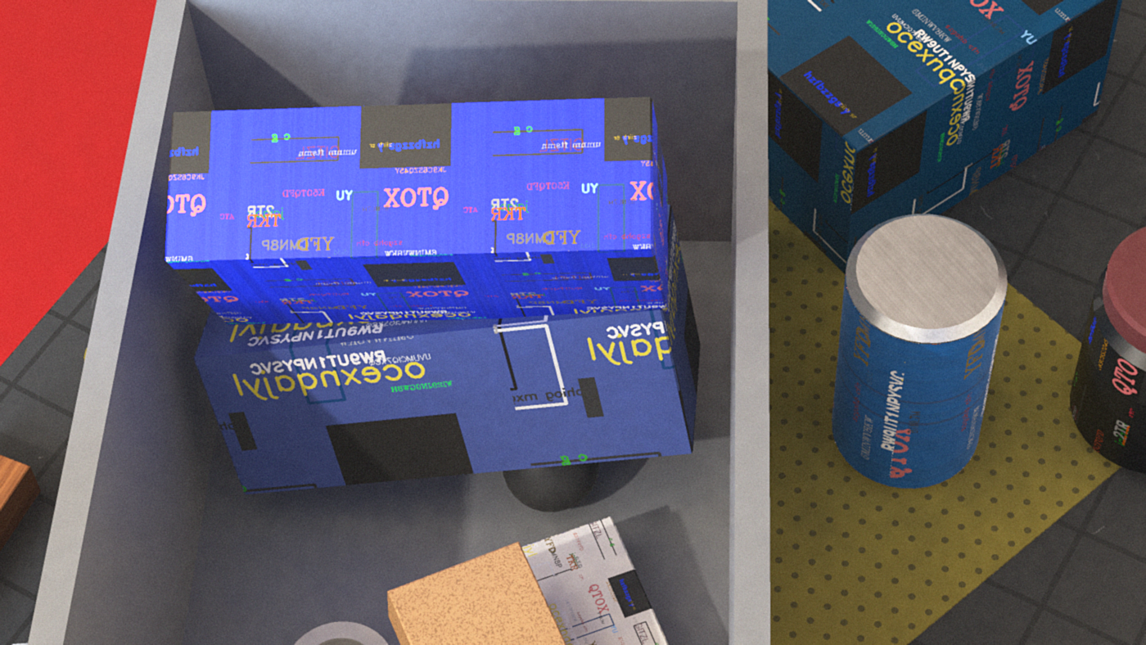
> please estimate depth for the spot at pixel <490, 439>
98.0 cm.
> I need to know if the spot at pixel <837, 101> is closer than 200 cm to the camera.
Yes.
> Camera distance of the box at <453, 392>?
96.5 cm.
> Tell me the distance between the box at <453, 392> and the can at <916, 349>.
19.1 cm.
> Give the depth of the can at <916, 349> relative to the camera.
94.2 cm.
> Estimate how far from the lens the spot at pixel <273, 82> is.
103.4 cm.
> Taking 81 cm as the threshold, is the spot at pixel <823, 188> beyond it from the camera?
Yes.
